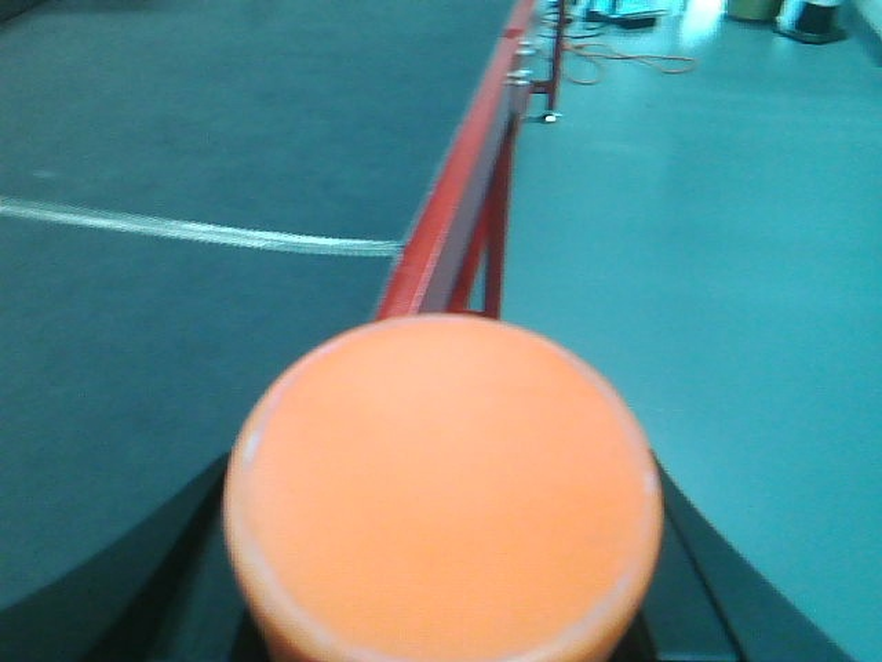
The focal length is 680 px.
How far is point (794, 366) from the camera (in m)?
1.634
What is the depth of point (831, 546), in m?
1.298
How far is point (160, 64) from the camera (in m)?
1.083
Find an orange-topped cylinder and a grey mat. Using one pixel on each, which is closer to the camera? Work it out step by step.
Orange-topped cylinder: pixel (441, 476), depth: about 8.4 cm
Grey mat: pixel (208, 124), depth: about 91.8 cm
Comparison: 8.4 < 91.8
Closer to the camera: orange-topped cylinder
